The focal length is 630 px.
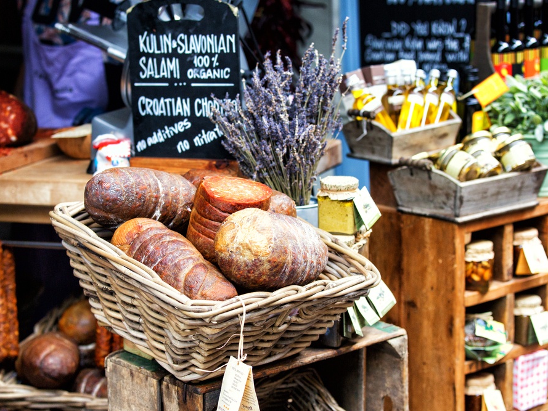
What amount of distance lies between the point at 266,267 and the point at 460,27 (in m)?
2.49

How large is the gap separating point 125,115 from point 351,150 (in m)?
0.77

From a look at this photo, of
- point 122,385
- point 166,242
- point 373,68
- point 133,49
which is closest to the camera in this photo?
point 166,242

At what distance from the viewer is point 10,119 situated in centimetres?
247

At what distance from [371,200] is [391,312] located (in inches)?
30.1

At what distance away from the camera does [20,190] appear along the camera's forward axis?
210 cm

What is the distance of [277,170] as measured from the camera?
1.59 metres

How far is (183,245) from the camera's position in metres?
1.20

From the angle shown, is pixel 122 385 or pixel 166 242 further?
pixel 122 385

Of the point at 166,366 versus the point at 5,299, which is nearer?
the point at 166,366

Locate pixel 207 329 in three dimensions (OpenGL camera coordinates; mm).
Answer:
(-109, -203, -1040)

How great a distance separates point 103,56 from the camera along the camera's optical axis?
10.6 feet

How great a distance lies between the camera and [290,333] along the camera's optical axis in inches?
48.8

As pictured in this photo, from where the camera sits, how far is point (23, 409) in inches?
84.2

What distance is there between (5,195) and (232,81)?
928mm

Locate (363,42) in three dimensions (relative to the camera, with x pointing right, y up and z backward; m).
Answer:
(0.51, 0.92, -3.55)

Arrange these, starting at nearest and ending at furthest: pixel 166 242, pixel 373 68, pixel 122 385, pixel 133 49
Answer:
pixel 166 242, pixel 122 385, pixel 133 49, pixel 373 68

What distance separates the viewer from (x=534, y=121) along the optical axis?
210 cm

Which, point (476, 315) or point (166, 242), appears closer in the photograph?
point (166, 242)

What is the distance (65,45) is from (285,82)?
2.07 metres

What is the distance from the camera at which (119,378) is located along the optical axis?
1416 millimetres

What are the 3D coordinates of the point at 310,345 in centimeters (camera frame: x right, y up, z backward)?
(8, -31, -140)

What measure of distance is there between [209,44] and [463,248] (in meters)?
0.95
